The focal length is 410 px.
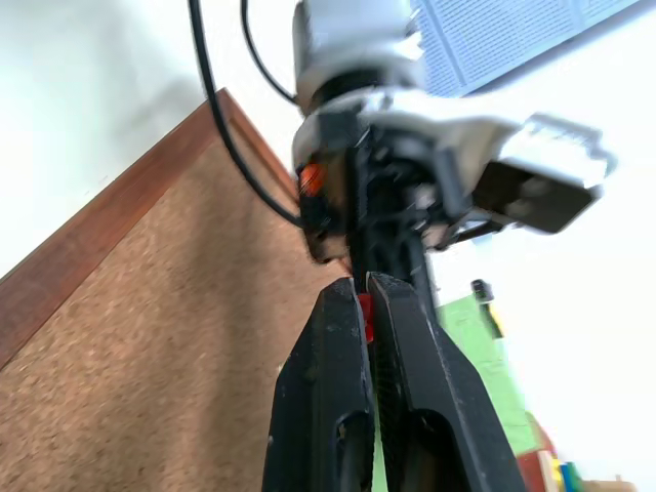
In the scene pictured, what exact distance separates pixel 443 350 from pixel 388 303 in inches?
0.55

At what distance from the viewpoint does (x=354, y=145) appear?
142 mm

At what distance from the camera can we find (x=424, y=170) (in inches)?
5.66

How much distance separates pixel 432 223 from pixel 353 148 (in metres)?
0.04

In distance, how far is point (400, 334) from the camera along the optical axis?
0.07 metres

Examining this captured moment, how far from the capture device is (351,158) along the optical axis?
0.14 metres

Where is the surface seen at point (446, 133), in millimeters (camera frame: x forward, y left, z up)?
(142, -44, 40)

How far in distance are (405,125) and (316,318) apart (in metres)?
0.10

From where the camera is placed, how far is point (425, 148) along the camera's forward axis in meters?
0.14

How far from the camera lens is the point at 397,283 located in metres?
0.09

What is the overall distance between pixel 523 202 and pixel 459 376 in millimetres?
102

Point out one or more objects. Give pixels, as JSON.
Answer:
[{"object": "red pushpin", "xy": [364, 308]}]

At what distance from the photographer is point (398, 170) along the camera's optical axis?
14.5 centimetres

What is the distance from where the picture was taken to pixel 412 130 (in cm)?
14.6

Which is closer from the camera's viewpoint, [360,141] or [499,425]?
[499,425]

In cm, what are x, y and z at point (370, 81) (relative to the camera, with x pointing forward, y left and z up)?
(17.8, -2.1, 7.3)
